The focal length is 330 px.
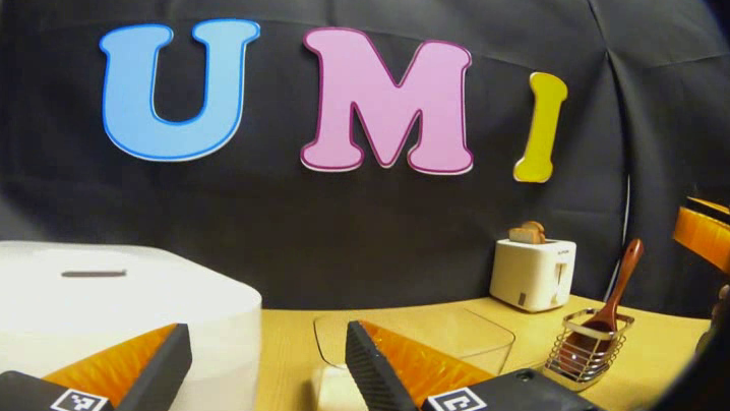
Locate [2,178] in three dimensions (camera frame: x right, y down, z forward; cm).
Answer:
(-79.3, -4.8, 37.8)

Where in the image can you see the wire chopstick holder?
(589, 347)

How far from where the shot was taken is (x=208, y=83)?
50.8 cm

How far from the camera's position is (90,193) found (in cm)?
47.5

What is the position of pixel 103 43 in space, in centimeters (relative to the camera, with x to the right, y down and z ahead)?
(-51.5, -38.7, 42.5)

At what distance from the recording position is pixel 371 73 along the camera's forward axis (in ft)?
1.912

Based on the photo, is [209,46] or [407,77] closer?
[209,46]

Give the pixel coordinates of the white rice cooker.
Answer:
(106,327)

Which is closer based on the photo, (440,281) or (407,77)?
(407,77)

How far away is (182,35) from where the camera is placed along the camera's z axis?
481 mm

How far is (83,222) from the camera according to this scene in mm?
480

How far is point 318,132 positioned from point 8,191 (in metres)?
0.734

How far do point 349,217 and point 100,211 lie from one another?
1.680ft

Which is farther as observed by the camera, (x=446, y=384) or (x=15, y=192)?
(x=15, y=192)

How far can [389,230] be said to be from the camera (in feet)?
2.219

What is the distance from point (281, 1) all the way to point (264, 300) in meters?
0.718

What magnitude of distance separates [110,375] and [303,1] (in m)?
0.720

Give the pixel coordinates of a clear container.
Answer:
(431, 337)

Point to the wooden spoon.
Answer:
(619, 286)

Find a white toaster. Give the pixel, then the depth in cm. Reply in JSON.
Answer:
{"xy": [534, 274], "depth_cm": 65.1}

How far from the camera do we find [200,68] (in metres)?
0.503

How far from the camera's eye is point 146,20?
45.5 centimetres
